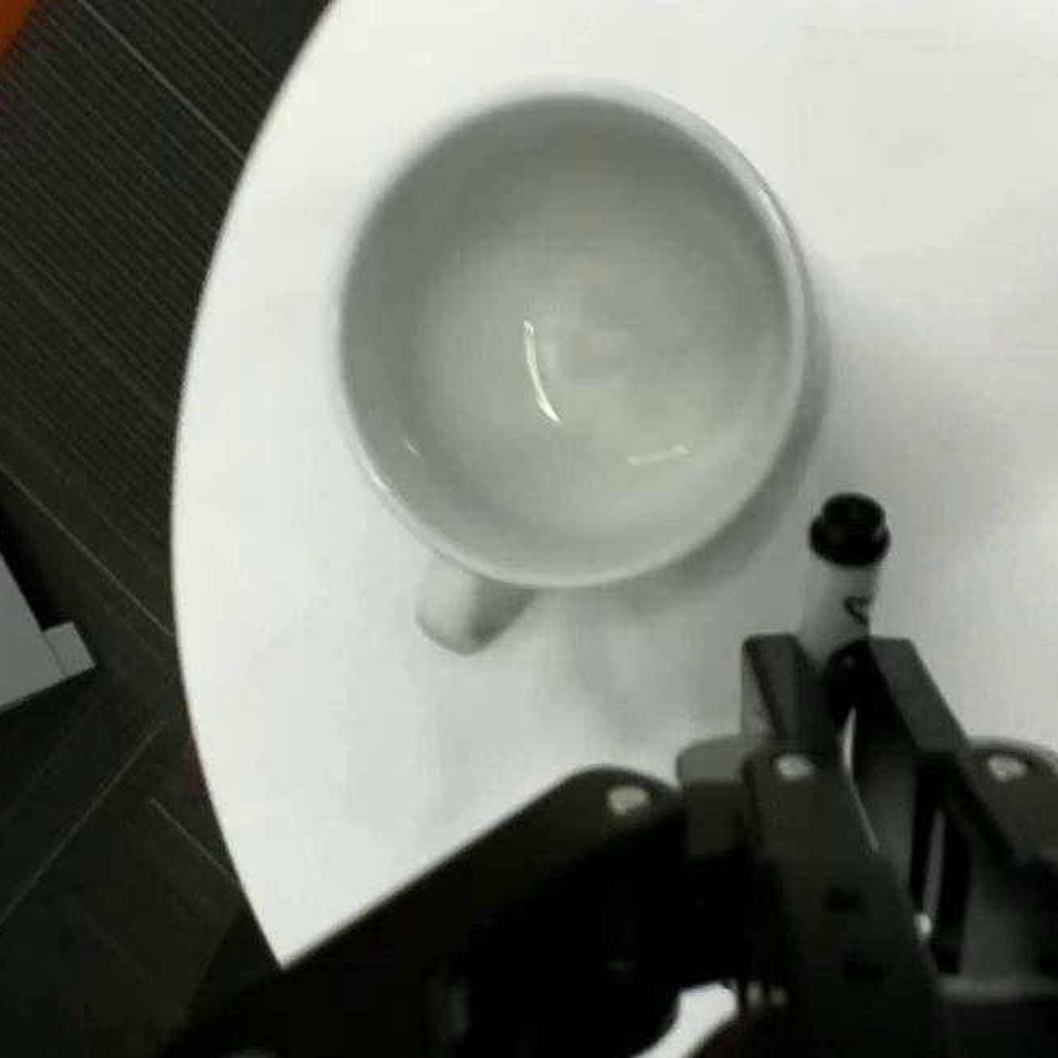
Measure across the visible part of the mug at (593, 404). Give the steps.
Actual span ≈ 11.5 cm
Opposite edges: (470, 117), (664, 567)
Apparent span = sqrt((664 - 470)^2 + (567 - 117)^2) = 490 px
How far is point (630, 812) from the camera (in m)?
0.117
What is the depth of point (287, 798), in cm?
42.5
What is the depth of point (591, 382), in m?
0.353
